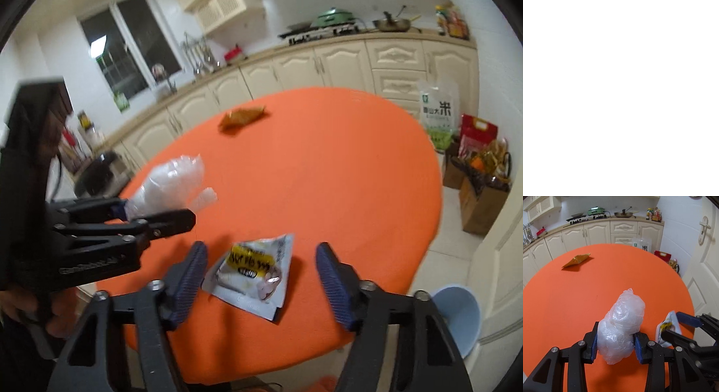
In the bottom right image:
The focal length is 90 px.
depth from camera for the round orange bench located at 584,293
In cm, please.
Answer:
About 24.7 cm from the camera.
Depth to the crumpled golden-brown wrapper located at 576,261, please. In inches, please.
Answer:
Depth: 13.3 in.
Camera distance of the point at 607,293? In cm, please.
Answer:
Estimated at 24.7 cm.
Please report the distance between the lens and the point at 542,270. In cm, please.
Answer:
Close to 35.2 cm.
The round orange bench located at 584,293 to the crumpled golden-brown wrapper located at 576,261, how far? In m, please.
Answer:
About 0.177 m.
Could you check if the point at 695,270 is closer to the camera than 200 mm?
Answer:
nope
